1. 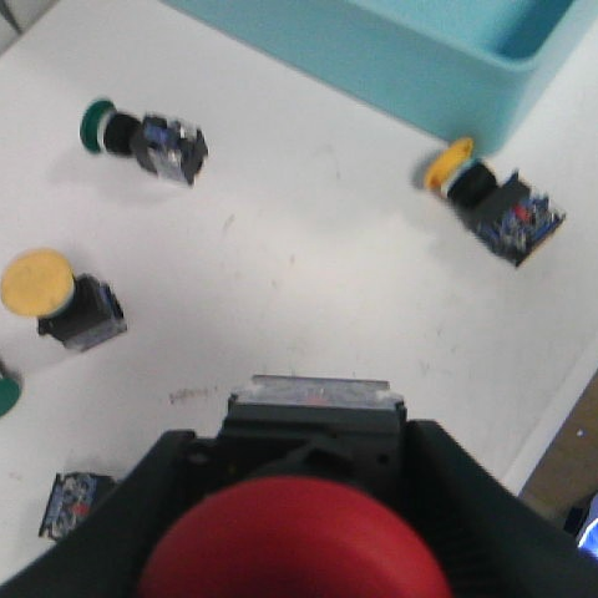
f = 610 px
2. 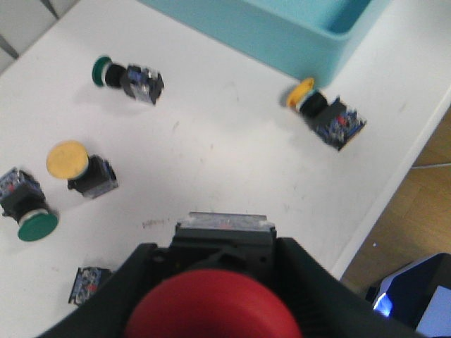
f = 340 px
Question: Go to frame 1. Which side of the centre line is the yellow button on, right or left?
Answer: Left

